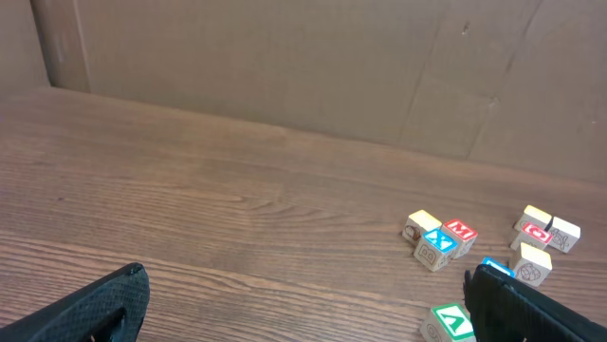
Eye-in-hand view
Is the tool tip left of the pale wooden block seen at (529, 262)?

yes

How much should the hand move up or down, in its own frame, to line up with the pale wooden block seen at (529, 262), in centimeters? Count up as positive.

-16

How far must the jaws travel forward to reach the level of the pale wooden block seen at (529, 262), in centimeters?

19

